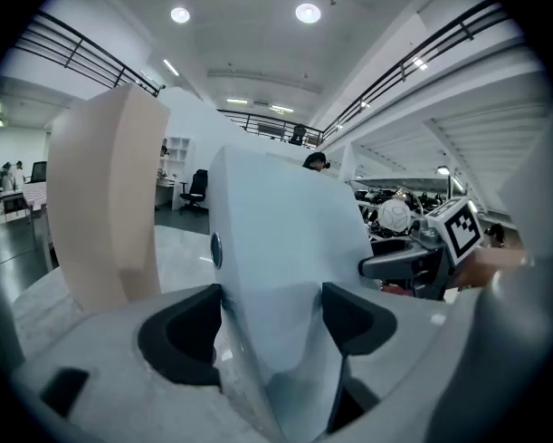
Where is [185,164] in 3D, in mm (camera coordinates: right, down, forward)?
(-2328, -1463, 2952)

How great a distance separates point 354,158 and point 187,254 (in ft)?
10.585

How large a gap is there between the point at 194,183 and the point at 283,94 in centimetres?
628.8

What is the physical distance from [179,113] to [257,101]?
512.9 cm

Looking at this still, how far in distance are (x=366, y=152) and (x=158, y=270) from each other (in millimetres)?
4074

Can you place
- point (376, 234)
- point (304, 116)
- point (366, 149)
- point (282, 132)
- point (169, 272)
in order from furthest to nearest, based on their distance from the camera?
1. point (304, 116)
2. point (282, 132)
3. point (366, 149)
4. point (376, 234)
5. point (169, 272)

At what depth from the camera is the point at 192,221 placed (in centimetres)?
258.4

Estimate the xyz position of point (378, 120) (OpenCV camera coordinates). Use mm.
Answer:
(1638, -1576, 1561)

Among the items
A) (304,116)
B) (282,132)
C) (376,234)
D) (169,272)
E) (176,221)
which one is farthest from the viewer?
(304,116)

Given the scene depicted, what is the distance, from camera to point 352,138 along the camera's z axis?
2.342 m

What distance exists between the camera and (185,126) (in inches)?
109.55

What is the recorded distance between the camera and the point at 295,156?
486.9 cm

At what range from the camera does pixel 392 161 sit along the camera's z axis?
2972mm

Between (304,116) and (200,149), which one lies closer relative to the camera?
(200,149)

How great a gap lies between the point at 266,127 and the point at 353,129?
3469mm

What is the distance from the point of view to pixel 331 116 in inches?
192.37

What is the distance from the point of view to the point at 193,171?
3146 millimetres

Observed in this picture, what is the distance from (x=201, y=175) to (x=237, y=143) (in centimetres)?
124.8

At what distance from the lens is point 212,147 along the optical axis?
10.074 ft

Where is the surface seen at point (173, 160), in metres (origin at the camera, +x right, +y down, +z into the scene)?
(-2.728, -1.596, 2.889)

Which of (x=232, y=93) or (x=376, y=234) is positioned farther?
(x=232, y=93)

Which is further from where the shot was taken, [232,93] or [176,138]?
[232,93]

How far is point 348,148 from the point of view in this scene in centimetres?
250.7
